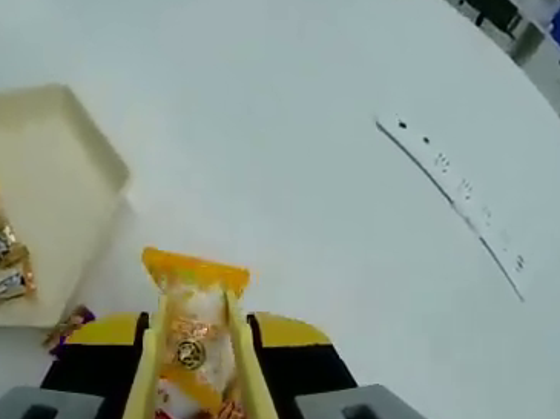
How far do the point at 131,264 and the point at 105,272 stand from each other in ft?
0.066

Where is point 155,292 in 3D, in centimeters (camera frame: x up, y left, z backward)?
(-5.9, 8.3, -20.7)

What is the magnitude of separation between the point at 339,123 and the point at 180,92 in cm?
16.2

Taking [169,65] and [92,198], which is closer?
[92,198]

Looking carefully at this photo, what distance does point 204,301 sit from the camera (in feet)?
0.429

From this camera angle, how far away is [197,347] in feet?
0.386

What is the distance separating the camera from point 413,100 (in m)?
0.376

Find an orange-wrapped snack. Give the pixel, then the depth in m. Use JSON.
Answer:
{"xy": [191, 332], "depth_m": 0.120}

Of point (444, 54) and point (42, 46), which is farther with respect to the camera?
point (444, 54)

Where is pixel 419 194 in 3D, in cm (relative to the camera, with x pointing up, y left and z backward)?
(1.2, -14.5, -31.2)

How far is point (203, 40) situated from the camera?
32.3cm

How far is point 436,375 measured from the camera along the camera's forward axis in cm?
23.9

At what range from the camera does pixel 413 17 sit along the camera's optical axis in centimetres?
50.7

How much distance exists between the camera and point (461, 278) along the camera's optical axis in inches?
11.25

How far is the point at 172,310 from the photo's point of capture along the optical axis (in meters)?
0.124

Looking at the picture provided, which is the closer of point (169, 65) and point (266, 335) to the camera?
point (266, 335)

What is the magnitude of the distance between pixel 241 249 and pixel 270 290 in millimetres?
38

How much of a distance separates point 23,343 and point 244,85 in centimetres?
30.3
